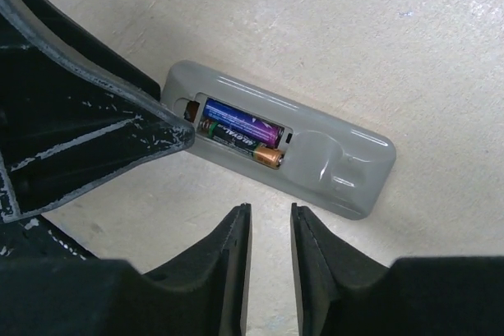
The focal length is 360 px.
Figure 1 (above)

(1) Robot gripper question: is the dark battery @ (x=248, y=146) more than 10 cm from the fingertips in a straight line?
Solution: No
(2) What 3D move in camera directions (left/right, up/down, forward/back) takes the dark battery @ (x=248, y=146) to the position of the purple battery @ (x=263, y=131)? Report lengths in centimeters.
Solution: 0.8 cm right, 0.8 cm up, 0.0 cm forward
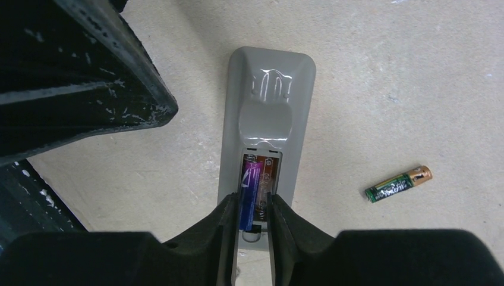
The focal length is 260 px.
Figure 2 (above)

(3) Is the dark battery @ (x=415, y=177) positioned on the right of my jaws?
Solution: Yes
